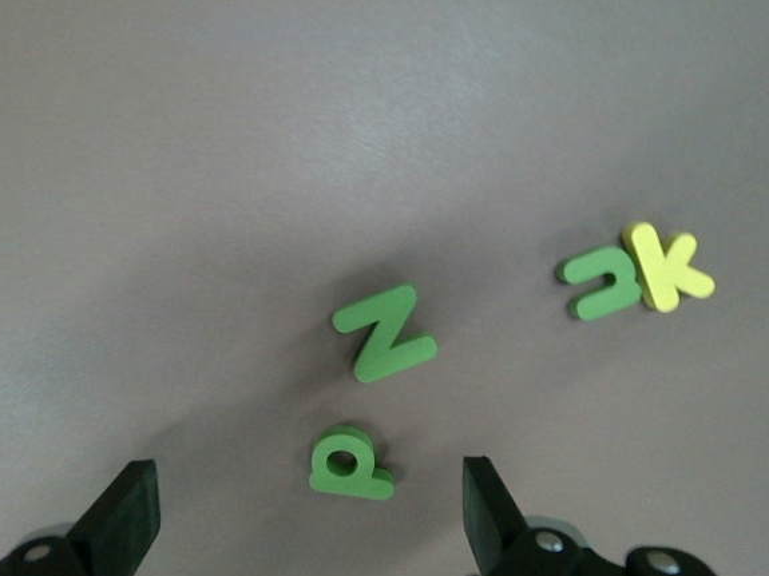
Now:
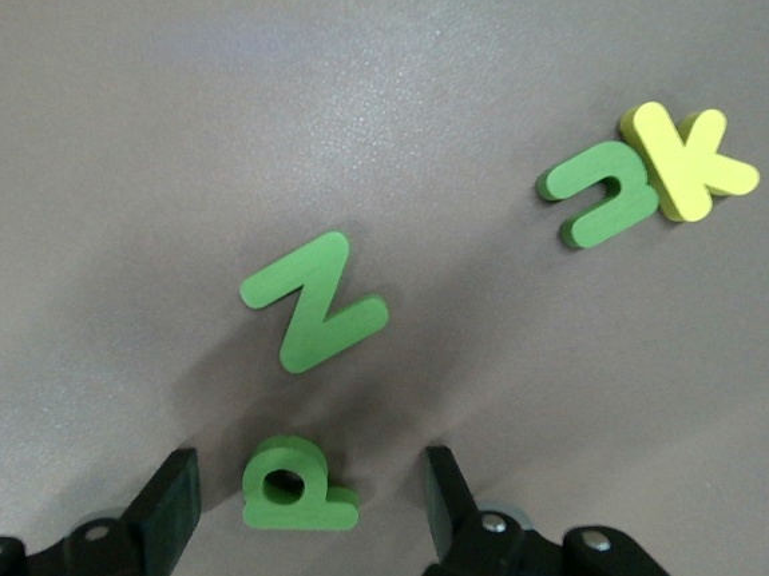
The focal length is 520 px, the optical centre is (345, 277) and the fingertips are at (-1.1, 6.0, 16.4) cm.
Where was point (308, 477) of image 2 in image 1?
[361, 458]
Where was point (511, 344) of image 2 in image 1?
[522, 382]
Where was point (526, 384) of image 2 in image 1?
[529, 412]
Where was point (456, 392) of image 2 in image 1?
[478, 411]
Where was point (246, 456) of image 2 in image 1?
[316, 437]
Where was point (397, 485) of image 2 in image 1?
[424, 472]
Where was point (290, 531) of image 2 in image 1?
[342, 495]
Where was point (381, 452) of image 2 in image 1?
[416, 446]
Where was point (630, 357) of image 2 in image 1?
[606, 401]
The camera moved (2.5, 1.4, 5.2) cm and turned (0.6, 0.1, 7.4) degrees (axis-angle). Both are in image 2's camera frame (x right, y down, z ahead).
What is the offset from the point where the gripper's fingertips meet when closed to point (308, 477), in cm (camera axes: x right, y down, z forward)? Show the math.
Same point in image 1: (361, 458)
Lens distortion: small
Corrected for the turn = (361, 458) rotated by (-0.6, -0.1, -7.4) degrees = (384, 461)
Disparity in x = 384 - 308 = 76 px
Pixels from centre = 384 - 345 = 39 px
Depth = (focal length * move right - pixels from centre * move ahead) / disparity = (520 * 2.5 - 39 * 5.2) / 76 = (1300 - 202.8) / 76 = 1097.2 / 76 = 14.4 cm
Right of the camera = (x - centre x) * depth / focal length = (308 - 345) * 14.4 / 520 = -1.0 cm
Down from the camera = (y - centre y) * depth / focal length = (477 - 277) * 14.4 / 520 = 5.5 cm
Offset = (right, down, depth) - fingertips = (-1.0, 5.5, 14.4) - (-1.1, 6.0, 16.4) = (0.1, -0.5, -2.0) cm
Is that point where the fingertips would close? yes
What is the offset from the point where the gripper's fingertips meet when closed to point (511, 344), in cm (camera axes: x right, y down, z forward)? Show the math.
Same point in image 1: (522, 382)
Lens distortion: small, but the point shifts too little to triangulate reliably
Depth by eye ~ 14.4 cm
Right of the camera = (x - centre x) * depth / focal length = (511 - 345) * 14.4 / 520 = 4.6 cm
Down from the camera = (y - centre y) * depth / focal length = (344 - 277) * 14.4 / 520 = 1.9 cm
Offset = (right, down, depth) - fingertips = (4.6, 1.9, 14.4) - (-1.1, 6.0, 16.4) = (5.7, -4.1, -2.0) cm
Is that point where the fingertips would close? no
